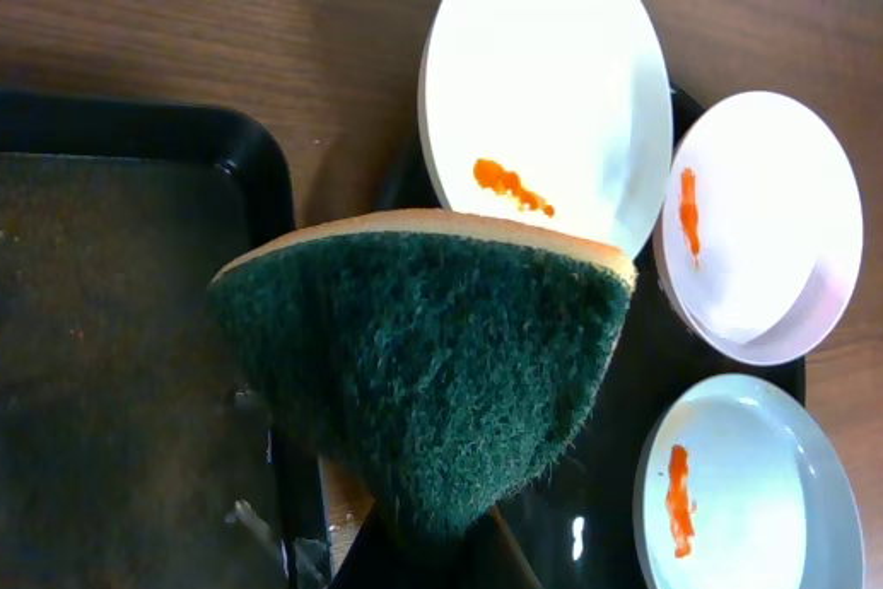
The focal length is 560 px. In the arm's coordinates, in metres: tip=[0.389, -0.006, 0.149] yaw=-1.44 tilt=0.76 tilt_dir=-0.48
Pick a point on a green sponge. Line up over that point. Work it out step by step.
Green sponge: at (422, 367)
Spot straight below the gripper: (257, 434)
Error right in the image ≈ -0.015 m, after correcting for the viewing angle (in raw pixels, the point is right of the landing spot)
Error up in the image ≈ 0.022 m
Image right, in the arm's axes = (cos(yaw), sin(yaw)) = (cos(-1.44), sin(-1.44)) = (0.130, -0.991)
Image up, in the arm's axes = (-sin(yaw), cos(yaw)) = (0.991, 0.130)
Move = error right * image right + error up * image up = -0.015 * (0.130, -0.991) + 0.022 * (0.991, 0.130) = (0.020, 0.018) m
Target = tip + move = (0.389, -0.006) + (0.020, 0.018) = (0.409, 0.012) m
Distance to move = sqrt(0.020^2 + 0.018^2) = 0.027 m
Lined up before moving (within 0.02 m)? 0.027 >= 0.02, so no
